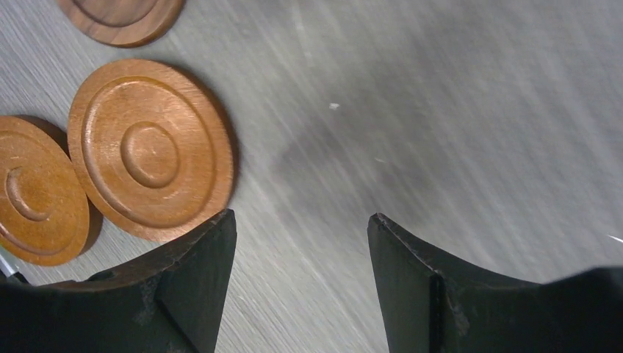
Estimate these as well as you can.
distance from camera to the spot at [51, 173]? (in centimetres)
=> 21.3 cm
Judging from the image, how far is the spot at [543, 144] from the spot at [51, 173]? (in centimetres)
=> 29.1 cm
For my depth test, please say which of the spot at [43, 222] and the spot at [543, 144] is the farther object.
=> the spot at [43, 222]
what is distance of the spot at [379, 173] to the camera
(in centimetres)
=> 16.8 cm
